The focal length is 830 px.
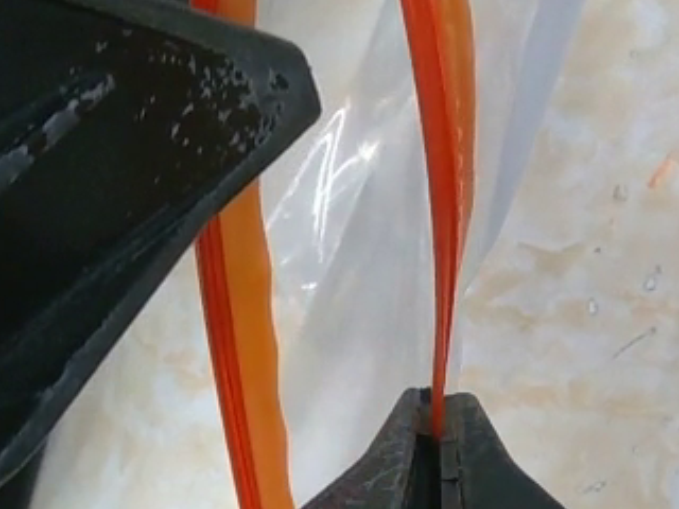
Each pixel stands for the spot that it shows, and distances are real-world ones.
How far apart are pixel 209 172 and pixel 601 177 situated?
24.4 cm

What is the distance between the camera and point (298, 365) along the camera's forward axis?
0.374 metres

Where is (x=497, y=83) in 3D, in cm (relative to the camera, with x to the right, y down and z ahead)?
(7.1, -7.6, 36.8)

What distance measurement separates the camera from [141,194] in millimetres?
113

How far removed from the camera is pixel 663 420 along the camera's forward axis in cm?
28.7

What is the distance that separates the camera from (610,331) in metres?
0.307

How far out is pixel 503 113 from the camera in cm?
36.2

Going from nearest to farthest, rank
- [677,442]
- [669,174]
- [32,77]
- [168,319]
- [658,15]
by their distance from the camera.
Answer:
1. [32,77]
2. [677,442]
3. [669,174]
4. [658,15]
5. [168,319]

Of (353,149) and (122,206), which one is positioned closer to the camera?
(122,206)

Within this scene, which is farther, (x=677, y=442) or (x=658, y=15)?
(x=658, y=15)

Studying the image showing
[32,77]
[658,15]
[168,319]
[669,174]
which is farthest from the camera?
[168,319]

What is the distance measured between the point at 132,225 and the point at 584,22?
29.1cm

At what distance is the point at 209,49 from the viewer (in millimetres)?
115

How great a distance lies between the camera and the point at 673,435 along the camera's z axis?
283mm

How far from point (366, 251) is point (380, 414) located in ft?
0.243

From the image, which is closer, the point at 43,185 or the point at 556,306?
the point at 43,185

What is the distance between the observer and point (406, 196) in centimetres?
37.3

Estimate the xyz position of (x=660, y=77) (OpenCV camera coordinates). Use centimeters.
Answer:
(13.1, -7.3, 32.8)

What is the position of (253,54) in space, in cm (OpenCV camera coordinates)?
(-1.1, -2.8, 11.9)

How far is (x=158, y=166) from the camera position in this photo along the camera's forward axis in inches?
4.47

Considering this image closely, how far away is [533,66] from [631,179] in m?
0.072

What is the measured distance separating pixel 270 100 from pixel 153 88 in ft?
0.061

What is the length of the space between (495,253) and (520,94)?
2.88 inches
